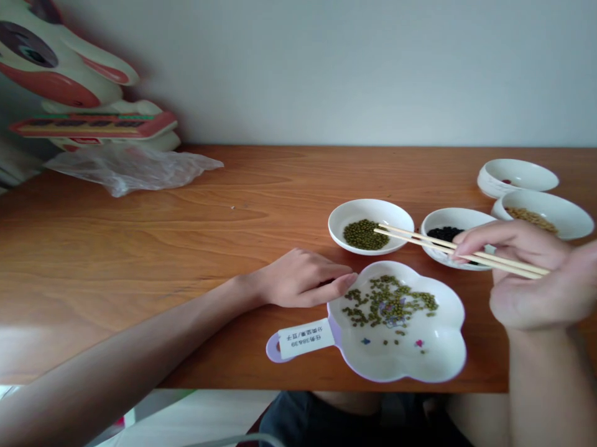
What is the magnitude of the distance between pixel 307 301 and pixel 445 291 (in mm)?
157

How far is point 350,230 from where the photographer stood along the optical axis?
29.6 centimetres

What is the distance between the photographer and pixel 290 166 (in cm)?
46.0

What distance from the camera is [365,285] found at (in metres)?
0.240

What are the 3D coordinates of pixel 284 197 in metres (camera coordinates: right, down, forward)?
(-0.024, -0.068, 0.394)

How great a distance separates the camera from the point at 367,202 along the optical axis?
0.278 m

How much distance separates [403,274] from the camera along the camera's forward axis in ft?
0.738

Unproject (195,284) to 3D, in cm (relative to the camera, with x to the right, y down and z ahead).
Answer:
(-13.7, 11.0, 29.7)

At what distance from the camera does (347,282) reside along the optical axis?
0.207 metres

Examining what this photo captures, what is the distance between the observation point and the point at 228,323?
0.796ft

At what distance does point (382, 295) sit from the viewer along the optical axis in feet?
0.748

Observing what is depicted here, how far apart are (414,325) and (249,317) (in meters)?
0.193

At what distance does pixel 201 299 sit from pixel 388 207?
0.907ft

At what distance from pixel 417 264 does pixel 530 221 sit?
0.699 feet

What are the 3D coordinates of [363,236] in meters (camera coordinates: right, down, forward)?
(0.102, 0.026, 0.286)

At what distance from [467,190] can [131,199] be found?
2.186 ft

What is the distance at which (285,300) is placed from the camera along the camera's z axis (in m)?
0.218

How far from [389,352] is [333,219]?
21.2cm
